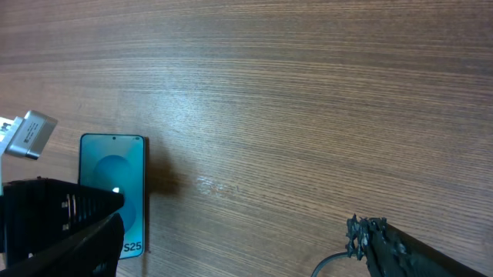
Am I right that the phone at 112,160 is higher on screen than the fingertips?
yes
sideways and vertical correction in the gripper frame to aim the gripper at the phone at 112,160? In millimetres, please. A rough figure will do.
151 mm left; 69 mm down
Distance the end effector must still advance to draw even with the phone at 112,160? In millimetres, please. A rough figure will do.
173 mm
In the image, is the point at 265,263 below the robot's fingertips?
yes
